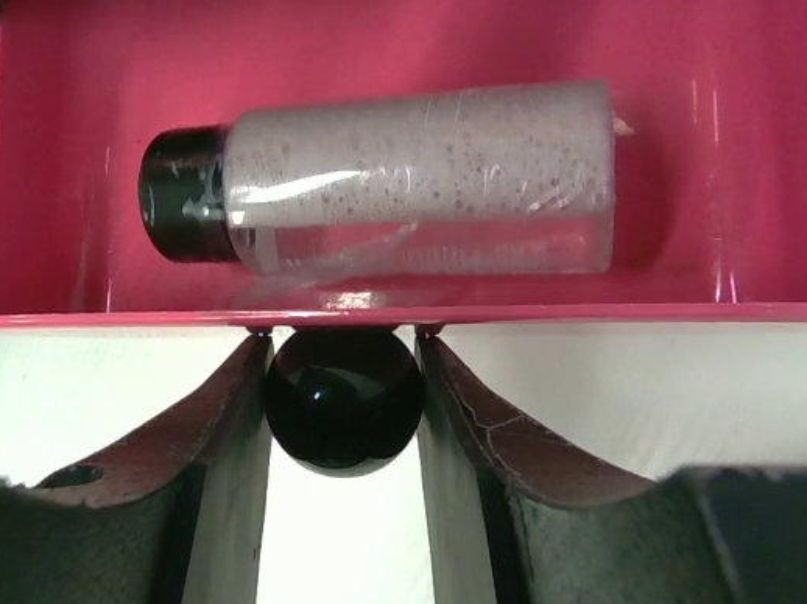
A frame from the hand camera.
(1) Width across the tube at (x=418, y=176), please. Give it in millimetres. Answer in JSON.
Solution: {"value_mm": 31}
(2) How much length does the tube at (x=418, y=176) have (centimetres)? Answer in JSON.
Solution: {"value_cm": 8.3}
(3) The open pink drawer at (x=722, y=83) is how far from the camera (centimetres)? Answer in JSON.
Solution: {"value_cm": 13.1}
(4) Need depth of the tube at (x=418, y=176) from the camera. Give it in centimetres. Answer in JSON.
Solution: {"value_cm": 11.1}
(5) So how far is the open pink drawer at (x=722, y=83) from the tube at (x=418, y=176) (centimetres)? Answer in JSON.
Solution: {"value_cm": 6.8}
